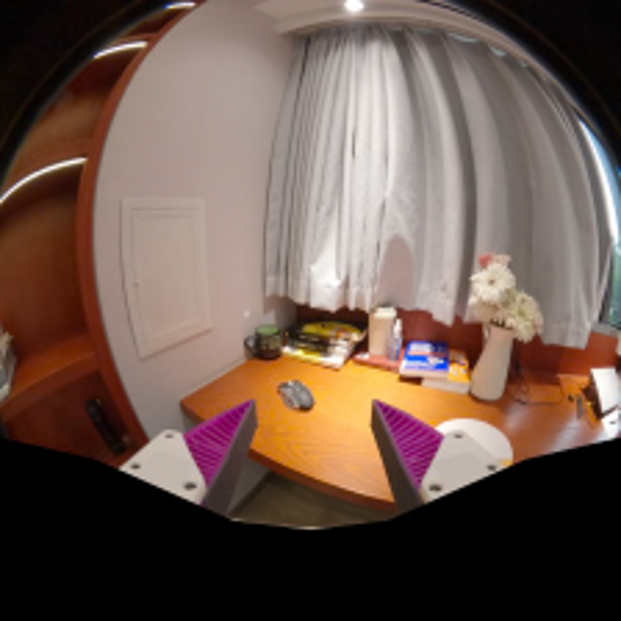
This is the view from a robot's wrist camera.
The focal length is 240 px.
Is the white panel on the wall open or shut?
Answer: Shut.
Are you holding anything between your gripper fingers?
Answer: No, there is nothing between my gripper fingers.
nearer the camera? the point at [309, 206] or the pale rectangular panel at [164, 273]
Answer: pale rectangular panel at [164, 273]
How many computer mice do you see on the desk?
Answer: There is one computer mouse on the desk.
